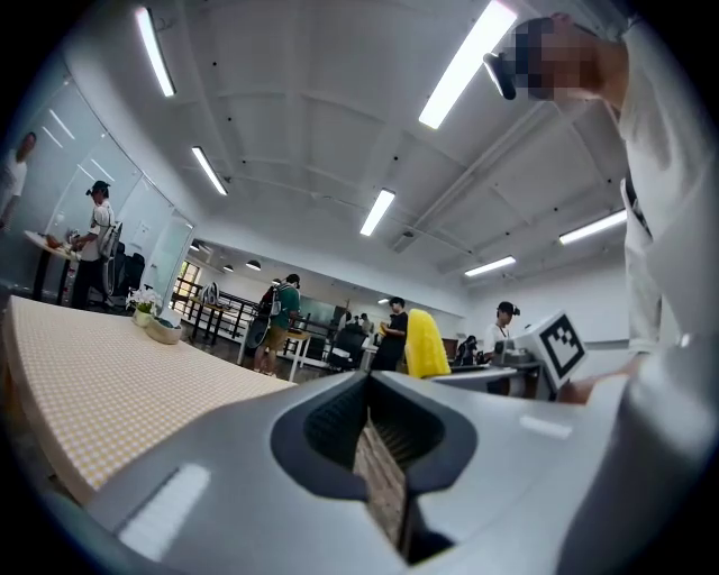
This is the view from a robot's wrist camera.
Can you estimate how far the surface at (x=364, y=301) is from the surface at (x=494, y=152)?
Answer:
5.15 m
camera distance: the surface at (x=367, y=162) less than the surface at (x=364, y=301)? Reply YES or NO.
Answer:
YES
Which is the more faraway one, the surface at (x=216, y=367) or the surface at (x=494, y=152)?
Answer:
the surface at (x=494, y=152)
Of the surface at (x=269, y=331) and the surface at (x=399, y=166), which one is farther from the camera?
Answer:
the surface at (x=399, y=166)
What's the distance to the surface at (x=282, y=201) from the camera position?
Answer:
3.94 m
